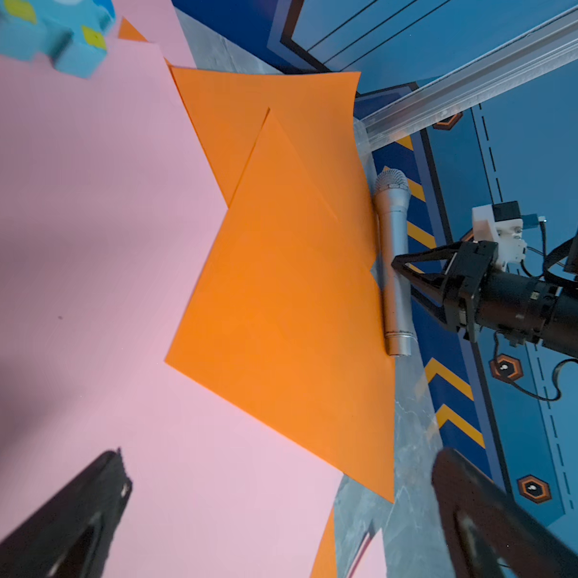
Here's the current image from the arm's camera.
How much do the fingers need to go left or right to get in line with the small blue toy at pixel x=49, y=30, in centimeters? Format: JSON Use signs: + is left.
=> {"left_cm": 8.3}
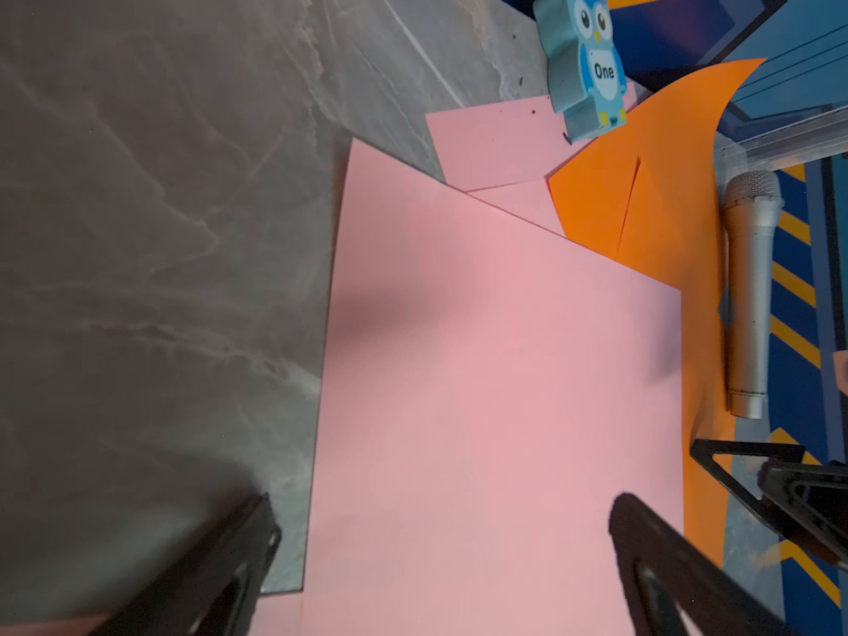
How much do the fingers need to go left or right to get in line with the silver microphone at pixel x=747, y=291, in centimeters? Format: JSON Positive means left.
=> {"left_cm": -31.5}
